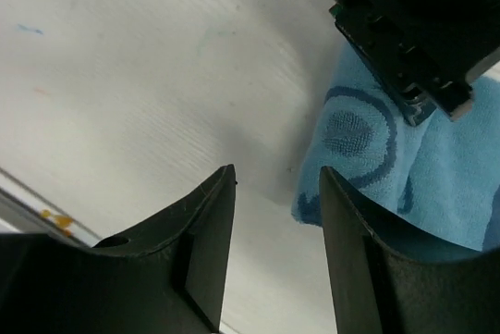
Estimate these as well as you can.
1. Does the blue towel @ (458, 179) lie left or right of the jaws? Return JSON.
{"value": "right"}
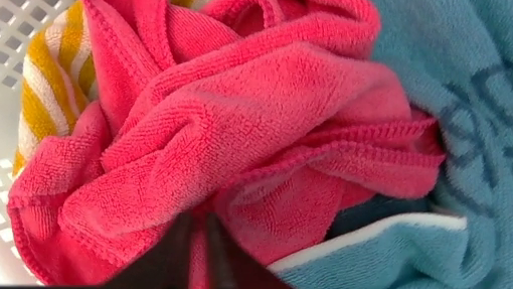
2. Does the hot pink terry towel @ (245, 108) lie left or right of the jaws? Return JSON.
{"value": "right"}
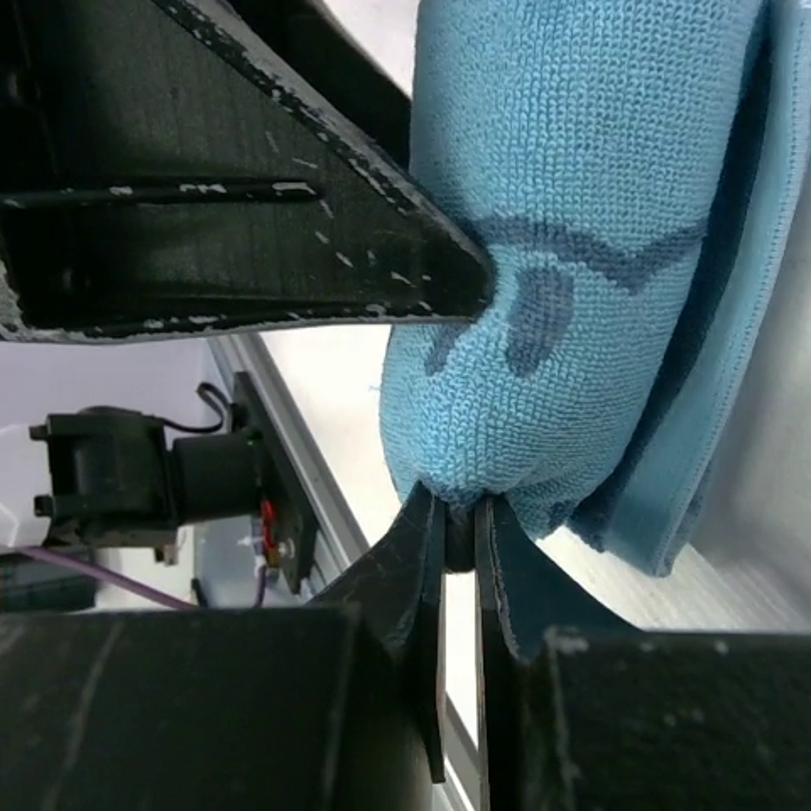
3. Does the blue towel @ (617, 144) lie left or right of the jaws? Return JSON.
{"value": "right"}
